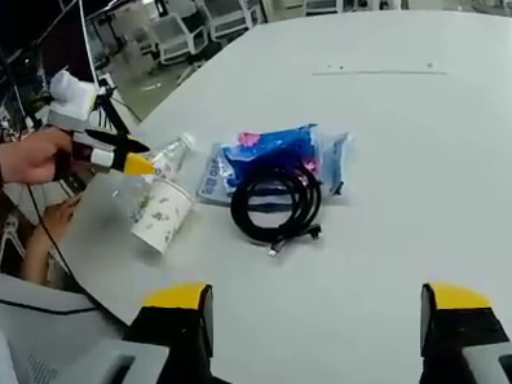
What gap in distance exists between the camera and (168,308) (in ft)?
0.303

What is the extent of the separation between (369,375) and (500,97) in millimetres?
478

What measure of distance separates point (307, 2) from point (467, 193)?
9.269ft

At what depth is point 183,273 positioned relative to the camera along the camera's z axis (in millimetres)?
313

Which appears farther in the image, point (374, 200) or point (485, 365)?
point (374, 200)

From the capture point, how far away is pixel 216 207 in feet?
1.210

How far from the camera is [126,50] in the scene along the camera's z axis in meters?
4.730

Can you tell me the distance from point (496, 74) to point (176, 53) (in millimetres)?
3099

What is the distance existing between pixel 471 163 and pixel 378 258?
181 mm

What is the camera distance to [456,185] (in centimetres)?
25.3

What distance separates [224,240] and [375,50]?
1.865 ft

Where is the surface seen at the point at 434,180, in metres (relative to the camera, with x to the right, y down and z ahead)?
(0.208, -0.010, 0.271)

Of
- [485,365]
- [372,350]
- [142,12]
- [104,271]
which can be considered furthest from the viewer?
[142,12]

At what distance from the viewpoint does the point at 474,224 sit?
0.705 feet

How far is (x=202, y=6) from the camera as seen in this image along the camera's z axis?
2.493 m

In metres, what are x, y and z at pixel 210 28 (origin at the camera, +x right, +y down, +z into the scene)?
(-0.588, -1.783, 2.615)

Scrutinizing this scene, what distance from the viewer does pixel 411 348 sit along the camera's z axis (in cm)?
17.3

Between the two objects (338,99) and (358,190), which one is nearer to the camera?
(358,190)

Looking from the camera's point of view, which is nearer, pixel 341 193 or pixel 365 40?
pixel 341 193

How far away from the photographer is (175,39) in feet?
8.886

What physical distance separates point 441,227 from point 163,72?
14.572 ft

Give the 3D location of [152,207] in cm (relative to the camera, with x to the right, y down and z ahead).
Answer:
(-13.1, 2.1, 32.6)

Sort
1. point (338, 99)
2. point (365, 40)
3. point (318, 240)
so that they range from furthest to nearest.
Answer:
point (365, 40), point (338, 99), point (318, 240)
